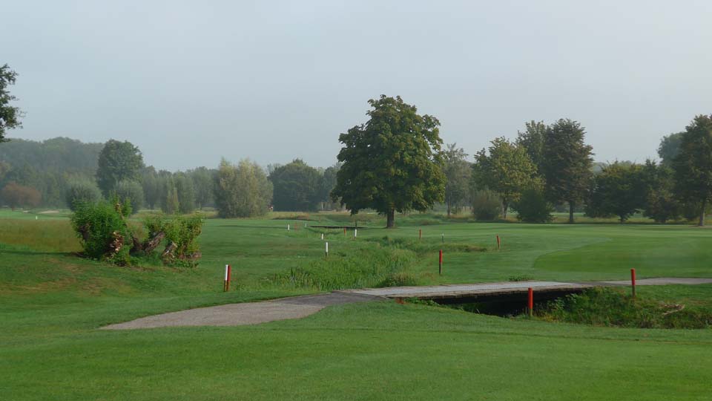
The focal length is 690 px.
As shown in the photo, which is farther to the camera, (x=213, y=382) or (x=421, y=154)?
(x=421, y=154)

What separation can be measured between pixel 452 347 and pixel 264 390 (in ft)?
13.8

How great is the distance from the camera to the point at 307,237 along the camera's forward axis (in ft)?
191

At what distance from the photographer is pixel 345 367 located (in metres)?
9.41

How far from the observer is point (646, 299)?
73.5 ft

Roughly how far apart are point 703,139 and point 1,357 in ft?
266

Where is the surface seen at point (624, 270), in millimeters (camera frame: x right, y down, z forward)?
(11988, 3125, 30656)

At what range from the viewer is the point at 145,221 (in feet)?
105

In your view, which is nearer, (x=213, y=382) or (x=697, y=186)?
(x=213, y=382)

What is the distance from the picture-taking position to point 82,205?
2952 cm

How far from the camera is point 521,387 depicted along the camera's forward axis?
8.33 m

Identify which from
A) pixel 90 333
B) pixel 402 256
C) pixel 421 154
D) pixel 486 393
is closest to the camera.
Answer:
pixel 486 393

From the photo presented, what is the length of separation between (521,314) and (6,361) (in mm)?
16141

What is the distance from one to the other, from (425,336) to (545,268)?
20.9 metres

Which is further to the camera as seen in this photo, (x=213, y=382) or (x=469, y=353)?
(x=469, y=353)

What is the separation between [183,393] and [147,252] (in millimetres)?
24011

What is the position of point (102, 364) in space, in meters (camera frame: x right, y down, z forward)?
(-3.55, 2.30, 9.63)

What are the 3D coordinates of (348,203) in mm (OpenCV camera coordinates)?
(-775, 286, 75625)

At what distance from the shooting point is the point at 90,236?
28.9m

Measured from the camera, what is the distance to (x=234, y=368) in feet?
30.7

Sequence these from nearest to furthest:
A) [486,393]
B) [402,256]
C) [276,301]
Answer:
[486,393]
[276,301]
[402,256]

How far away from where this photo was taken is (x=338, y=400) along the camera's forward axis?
7555mm

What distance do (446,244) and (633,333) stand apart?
32.2 m
